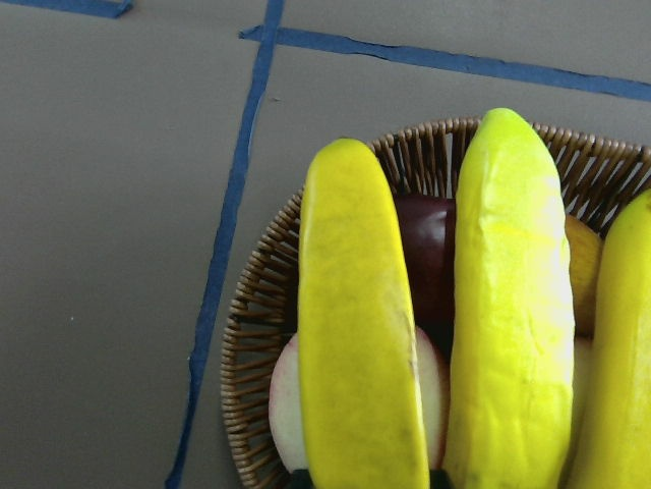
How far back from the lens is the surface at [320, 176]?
approx. 16.9 centimeters
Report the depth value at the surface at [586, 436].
approx. 15.1 centimeters
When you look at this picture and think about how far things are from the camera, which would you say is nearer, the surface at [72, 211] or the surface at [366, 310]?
the surface at [366, 310]
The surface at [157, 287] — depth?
approx. 26.8 centimeters
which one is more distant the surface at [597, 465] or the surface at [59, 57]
the surface at [59, 57]
